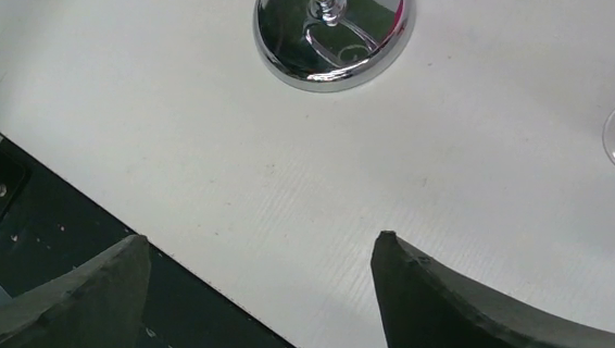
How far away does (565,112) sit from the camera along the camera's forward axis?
0.38 m

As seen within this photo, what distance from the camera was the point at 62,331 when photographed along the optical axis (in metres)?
0.08

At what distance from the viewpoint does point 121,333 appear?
0.374 feet

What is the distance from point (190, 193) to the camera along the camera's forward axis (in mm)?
432

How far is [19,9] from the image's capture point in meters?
0.54

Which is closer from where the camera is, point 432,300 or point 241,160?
point 432,300

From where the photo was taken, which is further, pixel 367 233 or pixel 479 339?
pixel 367 233

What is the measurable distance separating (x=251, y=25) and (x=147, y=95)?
0.13m

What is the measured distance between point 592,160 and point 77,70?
49.5 cm

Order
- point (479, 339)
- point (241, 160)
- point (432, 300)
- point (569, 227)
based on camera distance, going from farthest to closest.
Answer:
point (241, 160) → point (569, 227) → point (432, 300) → point (479, 339)

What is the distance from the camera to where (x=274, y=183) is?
416 mm

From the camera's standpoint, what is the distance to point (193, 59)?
46.6cm

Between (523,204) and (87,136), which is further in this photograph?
(87,136)

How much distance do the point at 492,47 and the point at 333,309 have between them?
0.25 metres

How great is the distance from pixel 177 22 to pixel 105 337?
43.6 centimetres

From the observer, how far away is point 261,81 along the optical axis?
44.3 cm

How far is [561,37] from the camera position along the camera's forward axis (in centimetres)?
39.1

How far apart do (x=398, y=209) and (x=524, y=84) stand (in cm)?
14.0

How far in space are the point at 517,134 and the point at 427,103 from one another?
2.86 inches

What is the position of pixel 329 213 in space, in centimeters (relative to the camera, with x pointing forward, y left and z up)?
(39.9, -1.8, -3.4)

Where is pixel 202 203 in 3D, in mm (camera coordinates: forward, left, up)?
(427, 98, -28)

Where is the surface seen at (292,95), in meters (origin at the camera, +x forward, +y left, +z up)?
(0.432, 0.015, 0.072)

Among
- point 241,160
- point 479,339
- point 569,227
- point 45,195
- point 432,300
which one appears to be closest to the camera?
point 479,339
